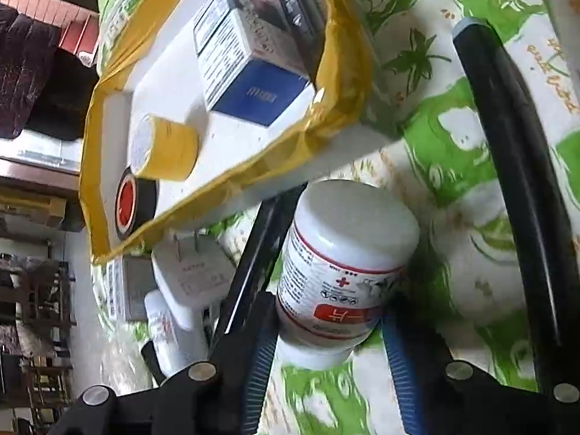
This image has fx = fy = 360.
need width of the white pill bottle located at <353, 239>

About 3.2 centimeters across.

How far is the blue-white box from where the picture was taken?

13.5 centimeters.

